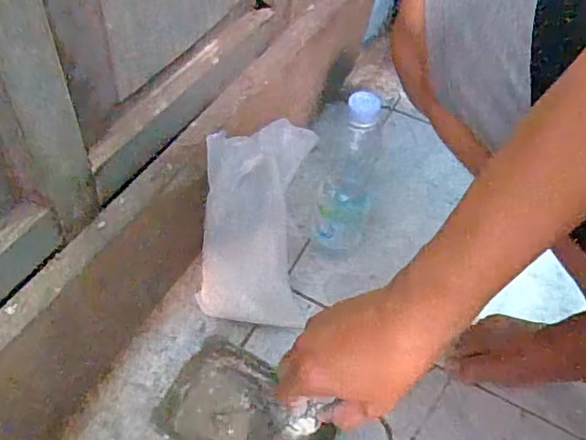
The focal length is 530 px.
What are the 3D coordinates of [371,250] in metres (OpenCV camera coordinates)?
(0.104, 0.041, 0.709)

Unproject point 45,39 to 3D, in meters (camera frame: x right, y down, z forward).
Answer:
(-0.145, -0.106, 0.299)

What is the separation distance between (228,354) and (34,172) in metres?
0.298

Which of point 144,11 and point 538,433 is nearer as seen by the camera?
point 144,11

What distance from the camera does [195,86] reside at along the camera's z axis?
0.477 metres

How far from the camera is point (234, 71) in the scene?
20.46 inches

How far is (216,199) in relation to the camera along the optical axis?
50.3cm

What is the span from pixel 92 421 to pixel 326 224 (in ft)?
1.237

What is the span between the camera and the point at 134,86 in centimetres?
39.1

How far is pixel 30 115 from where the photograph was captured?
1.037 feet

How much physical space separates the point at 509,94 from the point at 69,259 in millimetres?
391

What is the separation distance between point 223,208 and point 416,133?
17.42 inches

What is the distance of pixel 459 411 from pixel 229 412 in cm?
24.8

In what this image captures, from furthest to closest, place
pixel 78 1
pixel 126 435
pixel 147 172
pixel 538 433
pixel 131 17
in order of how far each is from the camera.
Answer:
pixel 538 433
pixel 126 435
pixel 147 172
pixel 131 17
pixel 78 1

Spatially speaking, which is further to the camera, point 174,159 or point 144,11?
point 174,159

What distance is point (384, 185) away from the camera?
781 mm

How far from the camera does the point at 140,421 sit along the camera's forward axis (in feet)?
1.726

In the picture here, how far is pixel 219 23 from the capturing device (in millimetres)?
481

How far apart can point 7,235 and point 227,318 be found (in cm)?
29.5

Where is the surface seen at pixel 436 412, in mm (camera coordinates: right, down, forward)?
(153, 206, 577)

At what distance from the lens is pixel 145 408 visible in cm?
53.4

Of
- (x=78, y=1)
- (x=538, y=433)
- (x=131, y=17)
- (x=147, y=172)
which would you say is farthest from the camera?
(x=538, y=433)

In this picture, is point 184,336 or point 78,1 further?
point 184,336
